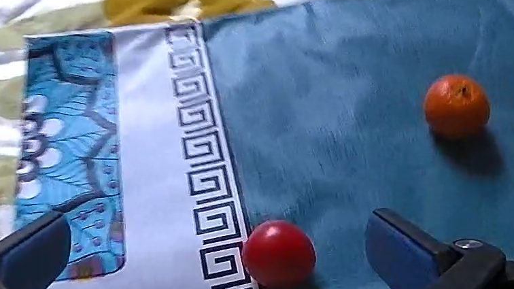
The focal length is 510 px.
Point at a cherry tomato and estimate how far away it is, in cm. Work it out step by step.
Pixel: (279, 252)
Opposite edges: (242, 253), (315, 253)
Apparent span = 315 − 242 = 73 px
Real span ≈ 3.4 cm
Distance = focal length × real span / apparent span = 510 × 3.4 / 73 = 23.8 cm
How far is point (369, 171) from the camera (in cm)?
26.6
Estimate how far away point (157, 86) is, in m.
0.329
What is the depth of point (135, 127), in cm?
30.8
